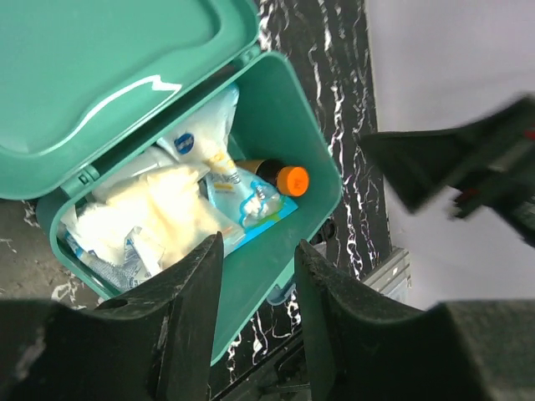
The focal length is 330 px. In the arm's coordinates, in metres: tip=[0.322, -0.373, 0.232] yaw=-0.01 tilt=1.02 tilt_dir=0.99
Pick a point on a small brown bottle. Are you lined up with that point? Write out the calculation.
Small brown bottle: pixel (290, 180)
Spot straight below the gripper: (142, 217)
Gap right in the picture ≈ 0.133 m
Gap up in the picture ≈ 0.029 m
Picture right, in the arm's axes = (cos(yaw), sin(yaw)) = (cos(-0.01), sin(-0.01)) = (1.000, -0.010)
Picture up, in the arm's axes = (-sin(yaw), cos(yaw)) = (0.010, 1.000)
Move = gap right · picture right + gap up · picture up = 0.133 · (1.000, -0.010) + 0.029 · (0.010, 1.000) = (0.133, 0.028) m
Target = tip + move = (0.322, -0.373) + (0.133, 0.028) = (0.455, -0.345) m
Distance to move = √(0.133² + 0.028²) = 0.136 m
Lined up (within 0.02 m)? 0.136 ≥ 0.02, so no
